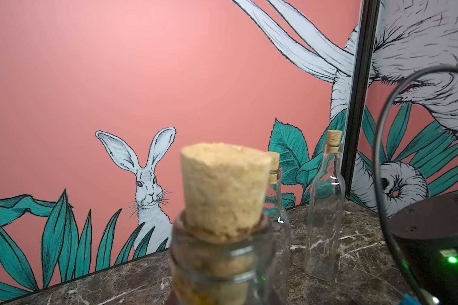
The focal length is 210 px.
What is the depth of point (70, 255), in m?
0.473
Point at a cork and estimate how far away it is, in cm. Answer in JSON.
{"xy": [333, 134], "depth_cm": 35.2}
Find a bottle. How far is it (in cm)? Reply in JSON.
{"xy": [327, 191], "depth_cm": 36.7}
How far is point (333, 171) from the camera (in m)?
0.368
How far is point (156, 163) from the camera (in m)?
0.502
